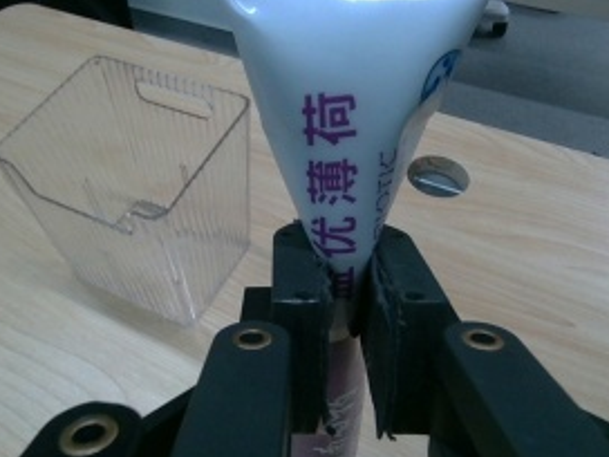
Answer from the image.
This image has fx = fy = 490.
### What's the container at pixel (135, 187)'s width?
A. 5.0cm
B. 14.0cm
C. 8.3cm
B

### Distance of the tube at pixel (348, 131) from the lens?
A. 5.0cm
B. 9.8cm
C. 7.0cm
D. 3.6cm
C

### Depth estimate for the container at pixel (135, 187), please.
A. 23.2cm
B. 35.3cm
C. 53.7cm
B

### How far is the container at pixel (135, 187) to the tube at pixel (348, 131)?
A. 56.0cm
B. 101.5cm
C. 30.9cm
C

